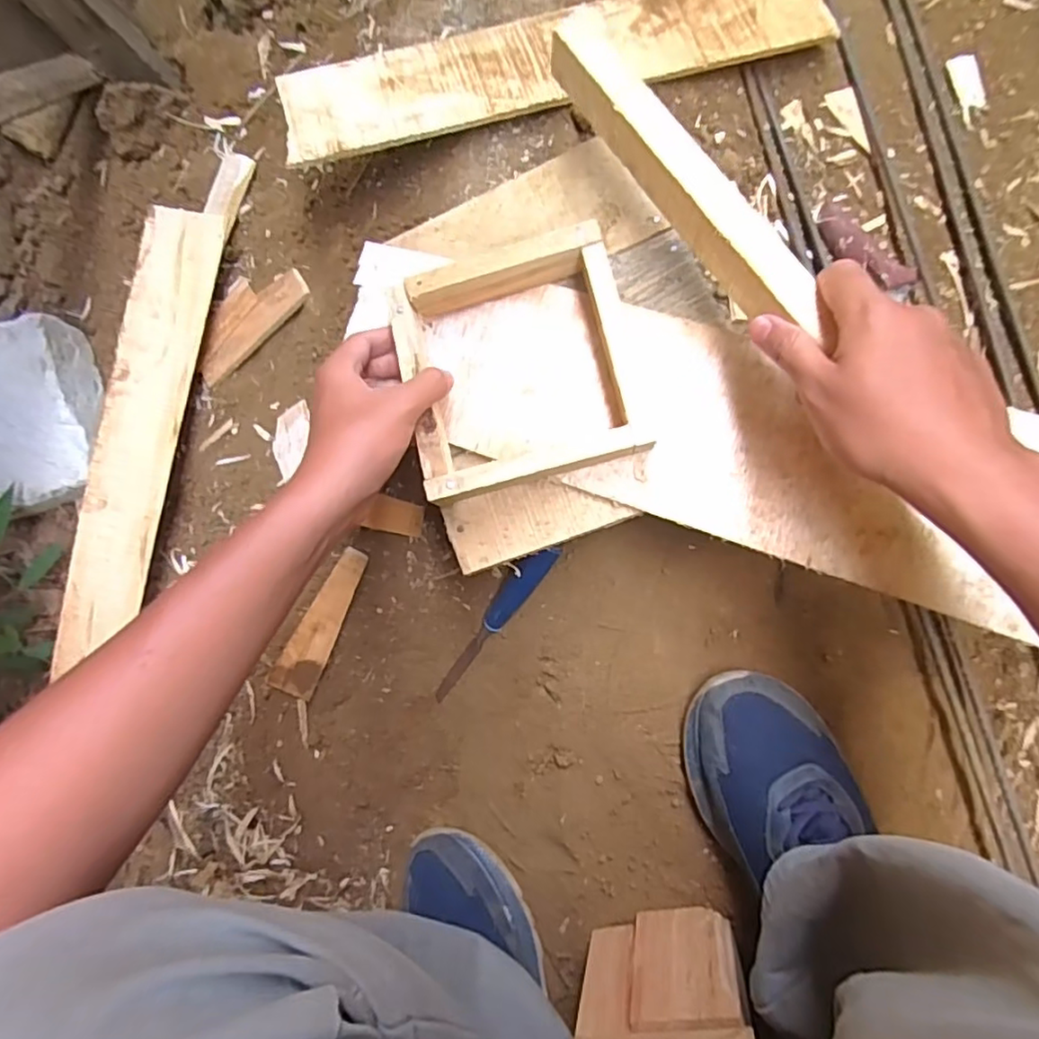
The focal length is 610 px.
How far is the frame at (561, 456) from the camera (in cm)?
41.2
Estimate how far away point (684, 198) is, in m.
0.35
